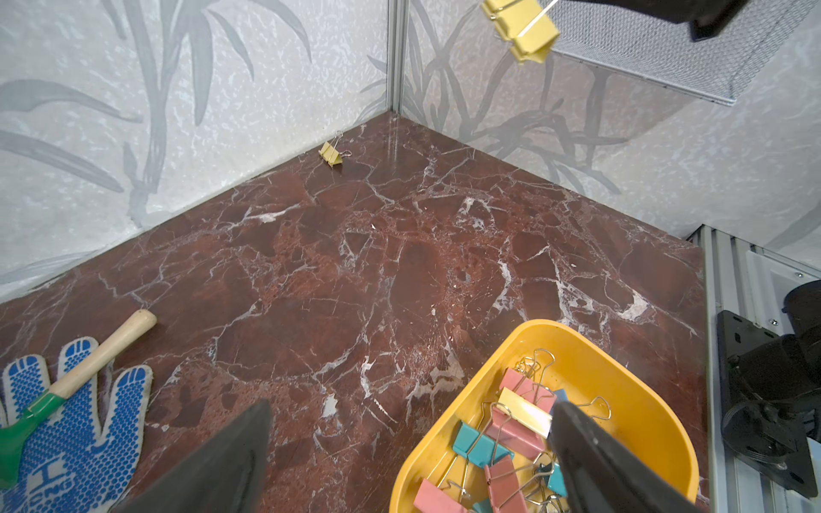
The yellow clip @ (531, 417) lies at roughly 0.275 meters from the camera.
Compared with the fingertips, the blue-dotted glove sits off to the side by 0.275 meters to the left.
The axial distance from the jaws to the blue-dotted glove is 0.078 meters.
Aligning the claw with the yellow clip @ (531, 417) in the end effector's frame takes 0.118 meters to the right and 0.167 meters down.
